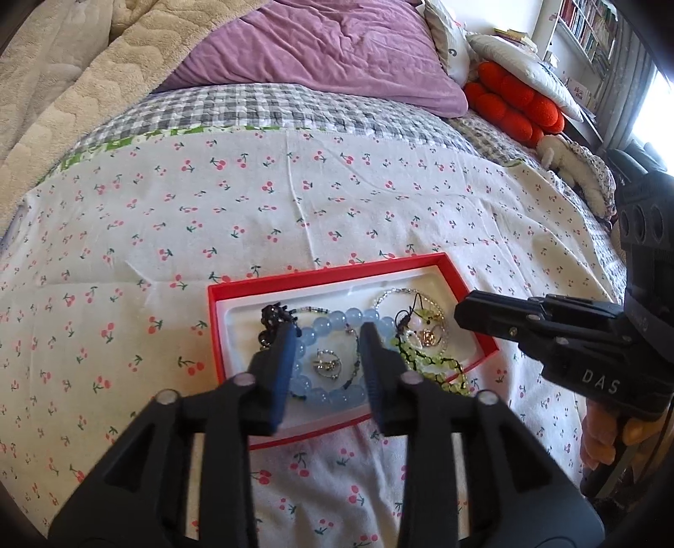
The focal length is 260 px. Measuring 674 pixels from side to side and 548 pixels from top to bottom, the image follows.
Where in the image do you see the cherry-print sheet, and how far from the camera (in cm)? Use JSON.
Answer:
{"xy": [294, 202], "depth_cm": 26.3}

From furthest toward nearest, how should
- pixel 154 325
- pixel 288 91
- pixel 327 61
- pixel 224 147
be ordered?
pixel 327 61
pixel 288 91
pixel 224 147
pixel 154 325

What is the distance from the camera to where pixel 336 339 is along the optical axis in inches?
6.06

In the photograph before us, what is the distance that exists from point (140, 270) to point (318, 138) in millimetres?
248

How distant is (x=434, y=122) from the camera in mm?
459

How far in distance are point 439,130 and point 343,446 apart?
52.5cm

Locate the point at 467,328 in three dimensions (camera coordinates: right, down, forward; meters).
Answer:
(0.083, 0.037, 0.133)

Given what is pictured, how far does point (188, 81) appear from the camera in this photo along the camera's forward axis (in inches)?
14.00

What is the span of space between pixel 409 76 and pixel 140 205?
623 millimetres

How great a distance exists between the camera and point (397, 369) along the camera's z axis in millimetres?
86

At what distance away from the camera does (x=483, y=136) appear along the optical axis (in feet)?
1.67

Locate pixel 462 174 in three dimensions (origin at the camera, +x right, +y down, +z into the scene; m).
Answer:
(0.224, -0.151, 0.365)

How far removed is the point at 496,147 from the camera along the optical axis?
1.584ft

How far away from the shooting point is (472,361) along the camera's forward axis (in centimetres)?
15.5

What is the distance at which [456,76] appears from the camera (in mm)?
550

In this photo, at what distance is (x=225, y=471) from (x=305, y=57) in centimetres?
60.4

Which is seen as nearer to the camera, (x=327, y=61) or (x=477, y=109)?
(x=327, y=61)

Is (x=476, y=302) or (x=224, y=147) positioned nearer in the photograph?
(x=476, y=302)
